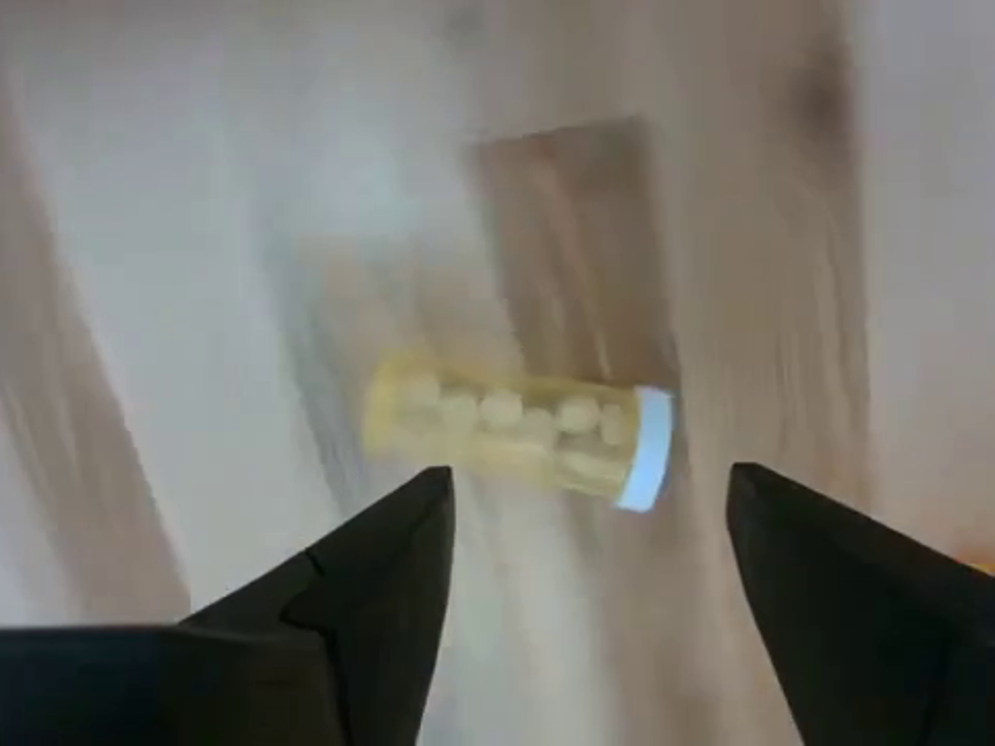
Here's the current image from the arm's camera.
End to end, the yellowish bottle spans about 0.071 m.
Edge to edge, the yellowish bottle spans 0.025 m.
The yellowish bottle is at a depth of 0.157 m.
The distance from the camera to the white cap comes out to 0.154 m.
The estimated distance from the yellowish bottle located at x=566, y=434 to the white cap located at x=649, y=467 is 0.021 m.
